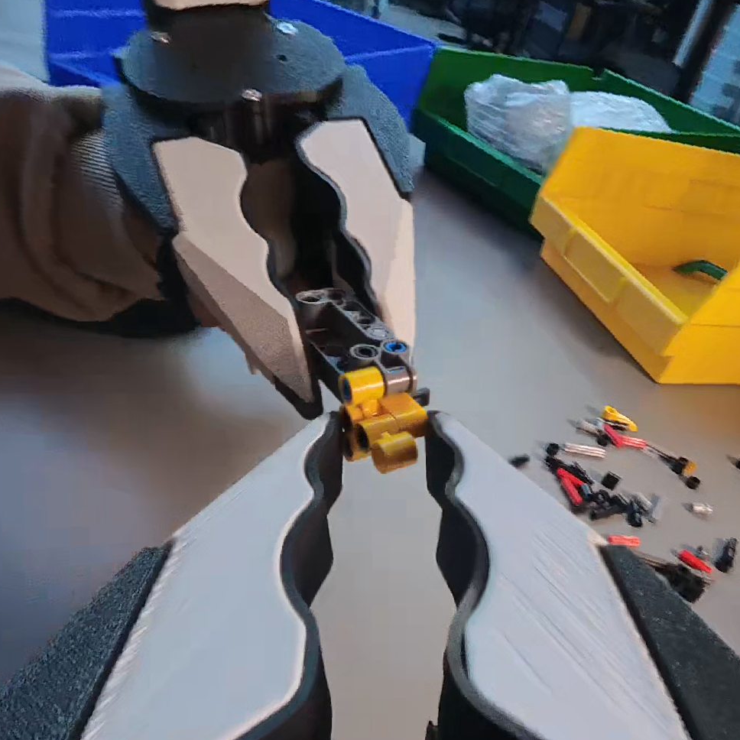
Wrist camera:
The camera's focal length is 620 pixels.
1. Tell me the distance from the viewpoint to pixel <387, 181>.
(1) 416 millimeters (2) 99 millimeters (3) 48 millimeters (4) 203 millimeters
4
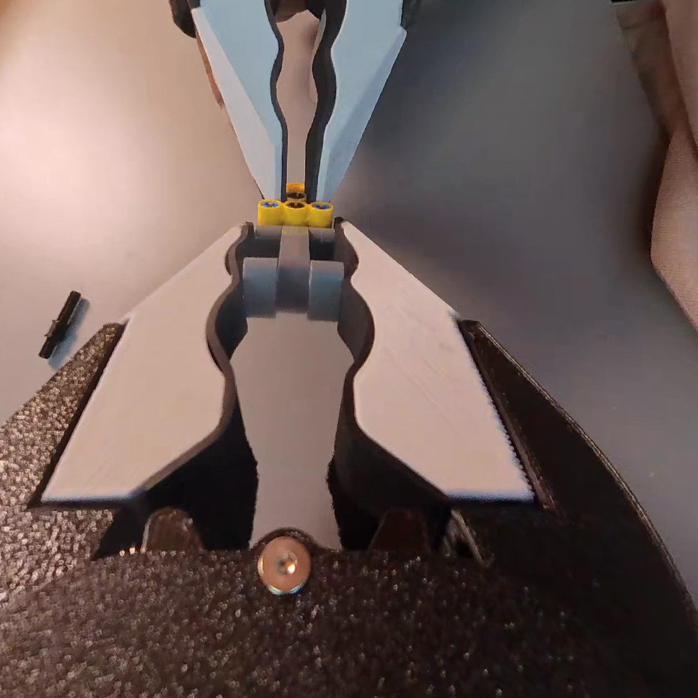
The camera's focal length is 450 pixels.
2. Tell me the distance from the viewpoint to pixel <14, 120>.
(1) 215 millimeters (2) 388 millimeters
1
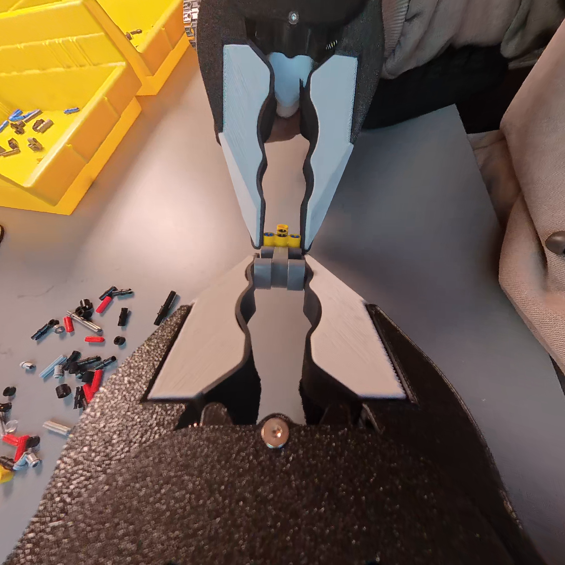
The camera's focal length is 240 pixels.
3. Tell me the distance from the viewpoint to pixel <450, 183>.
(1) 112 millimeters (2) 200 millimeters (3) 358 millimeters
2
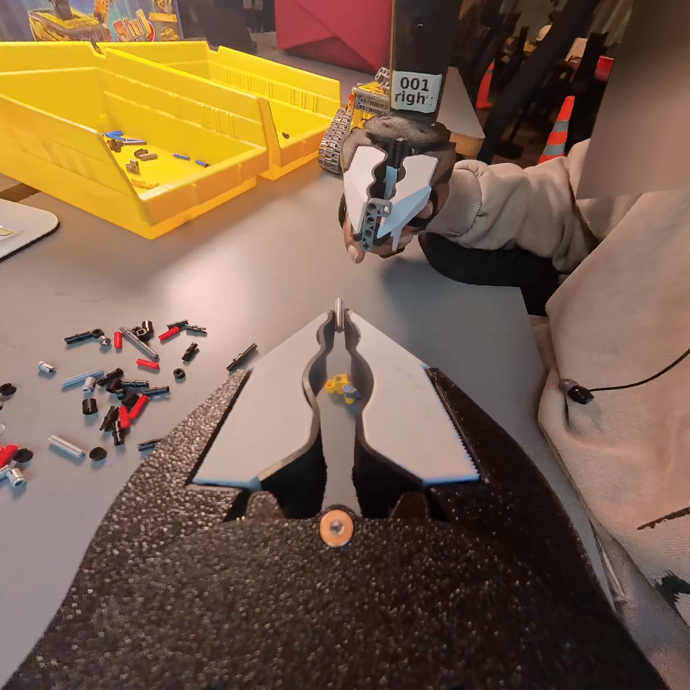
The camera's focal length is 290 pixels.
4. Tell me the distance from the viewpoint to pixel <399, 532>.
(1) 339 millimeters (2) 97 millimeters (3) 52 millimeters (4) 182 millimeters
3
